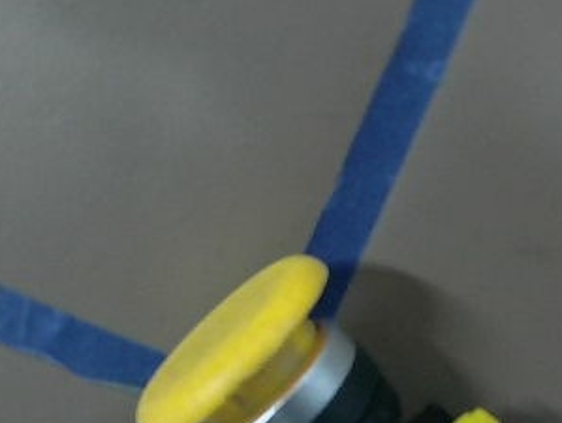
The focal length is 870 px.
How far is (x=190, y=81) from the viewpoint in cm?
15.8

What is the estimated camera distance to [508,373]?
0.531 feet

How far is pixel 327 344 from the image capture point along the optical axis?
136 millimetres

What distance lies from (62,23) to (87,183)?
2.8 centimetres

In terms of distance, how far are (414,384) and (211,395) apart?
0.049 metres

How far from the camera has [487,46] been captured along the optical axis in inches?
6.10

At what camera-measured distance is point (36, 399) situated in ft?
0.547

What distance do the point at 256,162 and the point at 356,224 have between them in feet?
0.070

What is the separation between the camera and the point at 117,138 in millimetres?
160

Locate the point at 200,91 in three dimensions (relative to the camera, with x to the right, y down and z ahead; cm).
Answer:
(-1.4, -2.2, 15.9)

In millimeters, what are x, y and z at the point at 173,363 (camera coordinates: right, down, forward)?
(-17, 25, 146)

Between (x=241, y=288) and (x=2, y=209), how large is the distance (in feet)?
0.152

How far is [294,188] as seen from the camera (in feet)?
0.524

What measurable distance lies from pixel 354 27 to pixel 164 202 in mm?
47

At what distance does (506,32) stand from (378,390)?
6.8 cm

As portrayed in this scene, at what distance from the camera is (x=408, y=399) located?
16.3cm

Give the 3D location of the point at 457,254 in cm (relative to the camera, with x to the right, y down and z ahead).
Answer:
(3.3, 0.8, 16.0)

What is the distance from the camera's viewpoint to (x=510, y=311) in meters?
0.160
